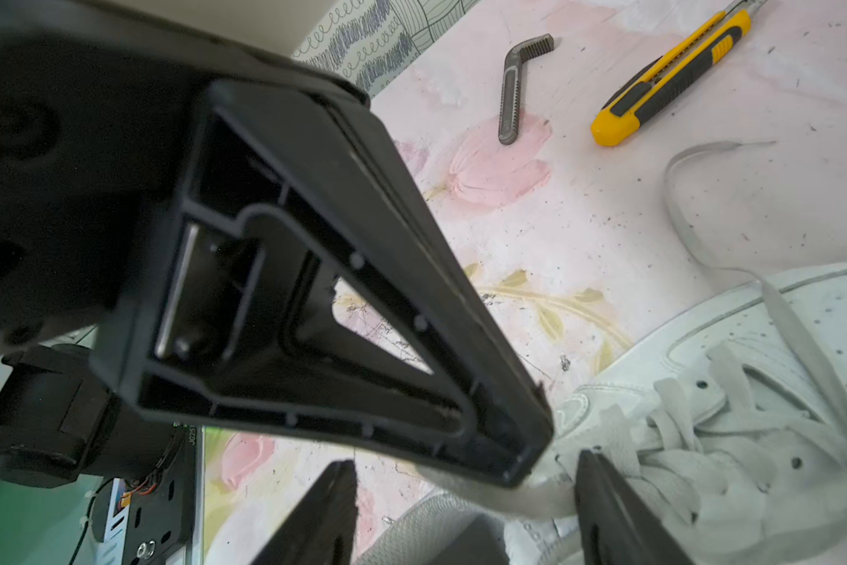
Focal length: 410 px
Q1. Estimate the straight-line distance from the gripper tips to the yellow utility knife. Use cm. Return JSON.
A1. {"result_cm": 31.5}

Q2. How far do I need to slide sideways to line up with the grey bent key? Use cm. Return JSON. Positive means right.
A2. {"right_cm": 4.9}

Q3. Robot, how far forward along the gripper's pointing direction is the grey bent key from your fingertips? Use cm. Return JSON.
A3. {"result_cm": 35.3}

